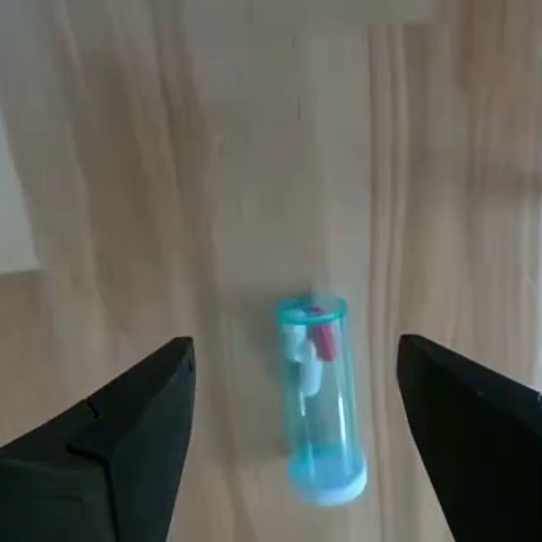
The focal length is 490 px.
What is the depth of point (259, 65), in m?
0.141
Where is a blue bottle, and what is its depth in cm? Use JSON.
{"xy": [327, 459], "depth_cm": 17.2}
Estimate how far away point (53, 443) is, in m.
0.061
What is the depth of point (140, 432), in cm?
6.9
